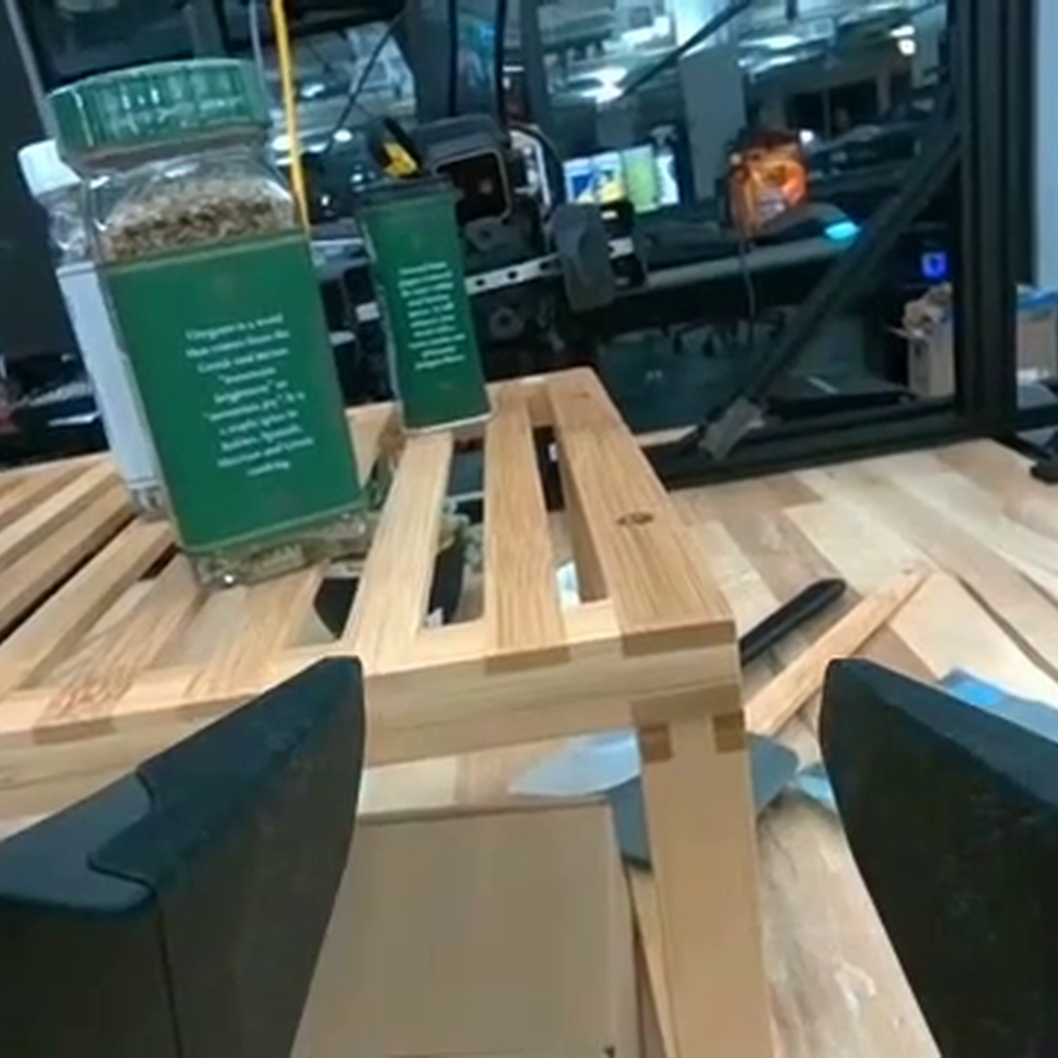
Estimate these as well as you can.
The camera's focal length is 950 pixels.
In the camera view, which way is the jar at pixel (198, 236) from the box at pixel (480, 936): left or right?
Left.
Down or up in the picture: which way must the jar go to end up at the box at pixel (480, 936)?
Down.
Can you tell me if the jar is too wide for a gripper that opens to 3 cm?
Yes.
